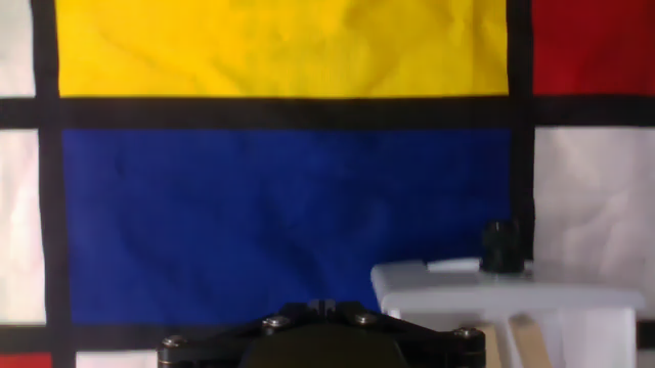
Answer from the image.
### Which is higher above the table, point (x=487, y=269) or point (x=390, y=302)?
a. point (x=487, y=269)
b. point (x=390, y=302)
b

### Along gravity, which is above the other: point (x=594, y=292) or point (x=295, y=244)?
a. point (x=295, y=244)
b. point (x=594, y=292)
b

